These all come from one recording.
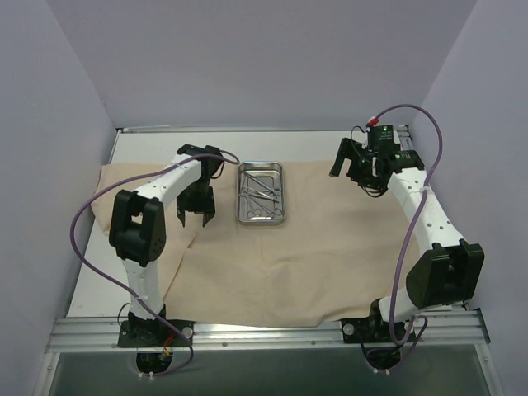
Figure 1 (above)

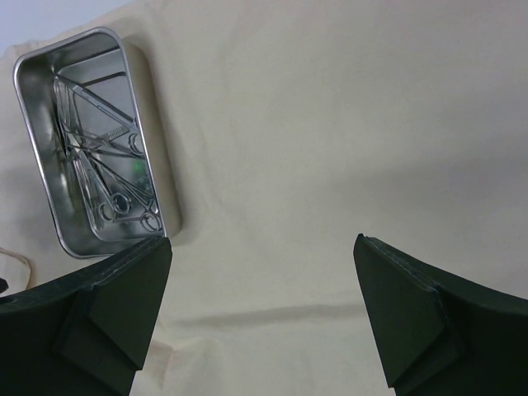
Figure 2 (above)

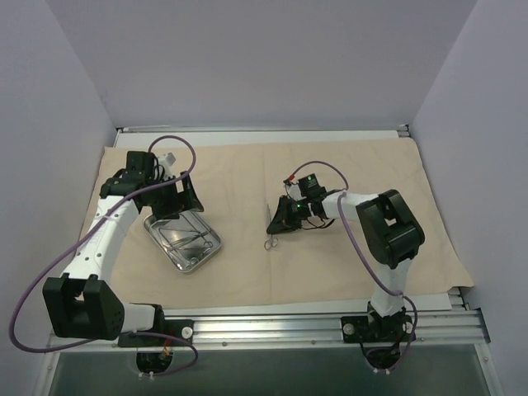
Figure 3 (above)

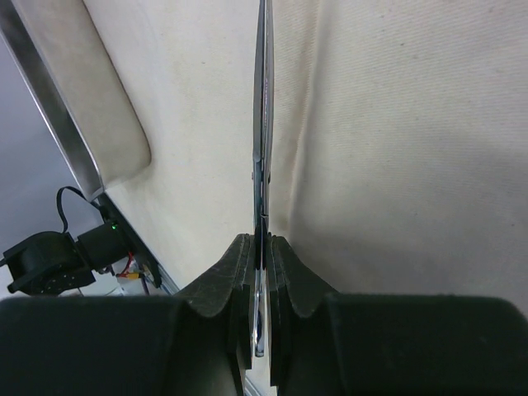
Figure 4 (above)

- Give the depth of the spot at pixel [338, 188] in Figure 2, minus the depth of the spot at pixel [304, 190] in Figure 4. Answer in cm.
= 18.4
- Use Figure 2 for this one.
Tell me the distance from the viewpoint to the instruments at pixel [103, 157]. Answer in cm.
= 39.9
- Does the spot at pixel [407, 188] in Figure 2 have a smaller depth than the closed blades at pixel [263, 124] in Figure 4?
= No.
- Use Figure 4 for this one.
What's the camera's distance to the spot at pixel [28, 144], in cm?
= 62.4
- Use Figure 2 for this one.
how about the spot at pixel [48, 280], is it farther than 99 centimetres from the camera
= No.
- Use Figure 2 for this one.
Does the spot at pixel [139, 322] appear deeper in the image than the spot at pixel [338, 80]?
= No.
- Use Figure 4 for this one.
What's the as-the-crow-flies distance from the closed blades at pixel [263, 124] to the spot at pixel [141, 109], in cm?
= 15.1
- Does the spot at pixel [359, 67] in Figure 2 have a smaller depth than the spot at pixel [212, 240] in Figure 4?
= No.
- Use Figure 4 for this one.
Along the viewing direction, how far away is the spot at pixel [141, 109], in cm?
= 23.8
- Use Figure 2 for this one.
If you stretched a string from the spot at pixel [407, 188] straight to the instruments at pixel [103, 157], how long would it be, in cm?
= 34.7
